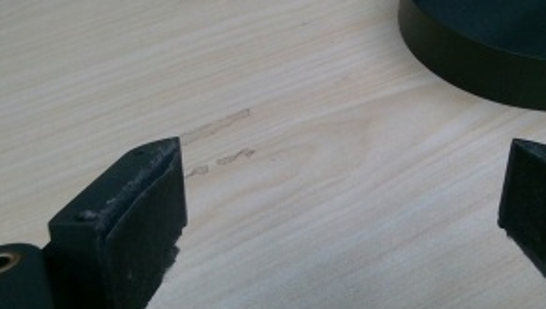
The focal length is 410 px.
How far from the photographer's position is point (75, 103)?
25.7 cm

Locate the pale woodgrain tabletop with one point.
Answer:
(194,51)

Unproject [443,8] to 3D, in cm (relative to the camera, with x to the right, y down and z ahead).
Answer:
(10.6, -9.1, 23.9)

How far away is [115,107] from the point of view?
0.247 metres

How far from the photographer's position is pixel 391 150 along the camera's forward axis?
0.623 feet

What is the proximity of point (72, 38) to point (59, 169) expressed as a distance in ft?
0.406

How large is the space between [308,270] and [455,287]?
5.6cm

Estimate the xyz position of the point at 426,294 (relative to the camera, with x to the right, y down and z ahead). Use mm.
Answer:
(57, 52, 149)

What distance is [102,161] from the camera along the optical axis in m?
0.223

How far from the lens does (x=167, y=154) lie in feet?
0.294

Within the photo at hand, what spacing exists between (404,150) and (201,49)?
14.8 centimetres

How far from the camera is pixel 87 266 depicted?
6.7 centimetres

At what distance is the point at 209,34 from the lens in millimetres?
274

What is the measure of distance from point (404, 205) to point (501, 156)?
0.170 feet

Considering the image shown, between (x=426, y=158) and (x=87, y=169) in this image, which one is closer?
(x=426, y=158)

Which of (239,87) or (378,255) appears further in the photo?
(239,87)

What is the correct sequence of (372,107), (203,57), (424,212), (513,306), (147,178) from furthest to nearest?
(203,57), (372,107), (424,212), (513,306), (147,178)

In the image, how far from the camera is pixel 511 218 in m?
0.094
